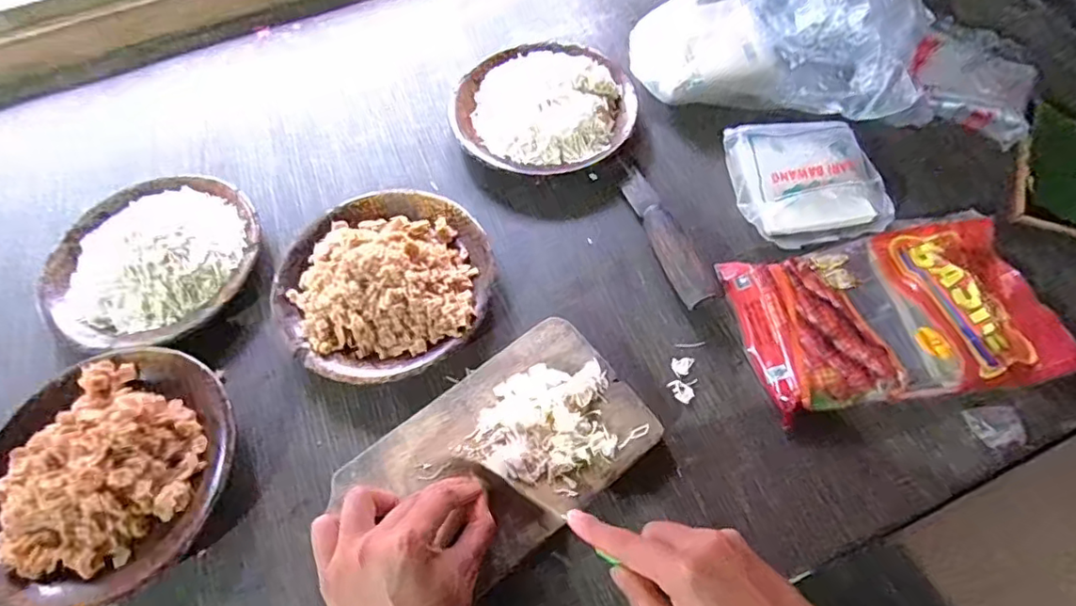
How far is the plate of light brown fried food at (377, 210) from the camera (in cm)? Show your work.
Opposite edges: (271, 287), (491, 287)
Actual size ≈ 18.8 cm
Size in the image = 491 - 271 = 220 px
Focal length ≈ 570 px
Distance from the camera = focal length * actual size / size in the image = 570 * 18.8 / 220 = 48.7 cm
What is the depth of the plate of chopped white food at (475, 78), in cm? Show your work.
Opposite edges: (448, 108), (638, 108)
Actual size ≈ 19.4 cm
Size in the image = 638 - 448 = 190 px
Distance from the camera = focal length * actual size / size in the image = 570 * 19.4 / 190 = 58.2 cm
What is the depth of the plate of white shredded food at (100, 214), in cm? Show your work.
Opposite edges: (45, 263), (255, 263)
Actual size ≈ 18.7 cm
Size in the image = 255 - 45 = 210 px
Distance from the camera = focal length * actual size / size in the image = 570 * 18.7 / 210 = 50.8 cm
